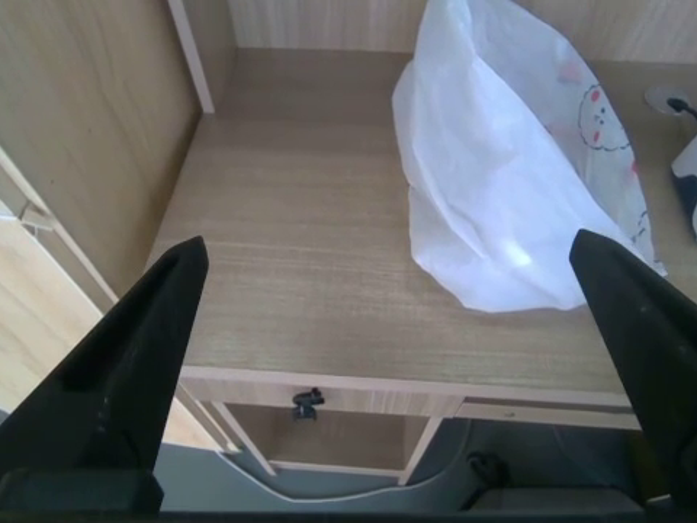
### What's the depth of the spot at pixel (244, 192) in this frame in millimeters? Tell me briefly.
About 499 millimeters.

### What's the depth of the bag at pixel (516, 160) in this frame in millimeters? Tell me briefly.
About 374 millimeters.

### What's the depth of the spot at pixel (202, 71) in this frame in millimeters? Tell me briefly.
About 524 millimeters.

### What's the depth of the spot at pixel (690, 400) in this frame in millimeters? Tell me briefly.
About 86 millimeters.

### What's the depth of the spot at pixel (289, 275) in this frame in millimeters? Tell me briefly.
About 441 millimeters.

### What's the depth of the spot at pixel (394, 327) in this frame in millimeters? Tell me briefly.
About 413 millimeters.

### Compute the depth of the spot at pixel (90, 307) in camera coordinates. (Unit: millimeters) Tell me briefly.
447 millimeters.

